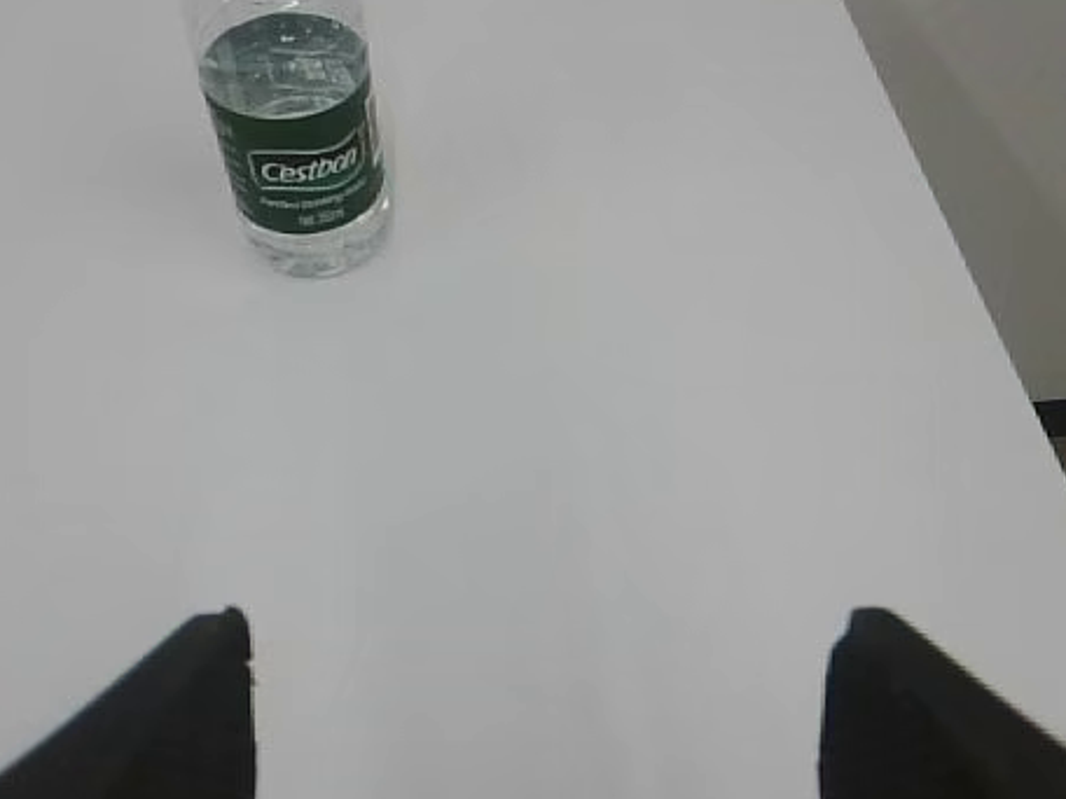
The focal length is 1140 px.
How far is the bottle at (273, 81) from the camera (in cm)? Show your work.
Real span ≈ 5.5 cm
Endpoints: (205, 95), (370, 62)
Span in pixels = sqrt((370 - 205)^2 + (95 - 62)^2) = 168 px
Depth = focal length * real span / span in pixels = 1140 * 5.5 / 168 = 37.3 cm
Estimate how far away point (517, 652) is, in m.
0.347
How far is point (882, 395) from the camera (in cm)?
40.7
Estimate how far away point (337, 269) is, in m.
0.439
